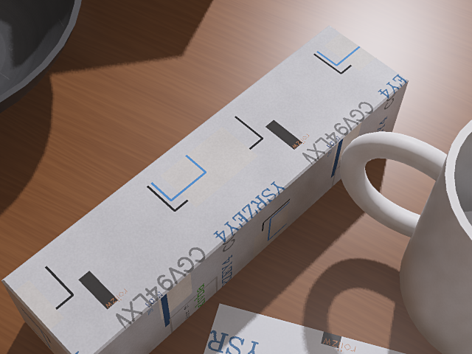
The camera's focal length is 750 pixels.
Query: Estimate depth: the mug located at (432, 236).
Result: It's about 267 millimeters away.
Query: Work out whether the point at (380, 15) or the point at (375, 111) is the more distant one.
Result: The point at (380, 15).
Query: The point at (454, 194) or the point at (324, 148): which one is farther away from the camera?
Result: The point at (324, 148), I'd say.
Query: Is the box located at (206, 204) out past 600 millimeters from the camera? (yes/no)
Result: No.
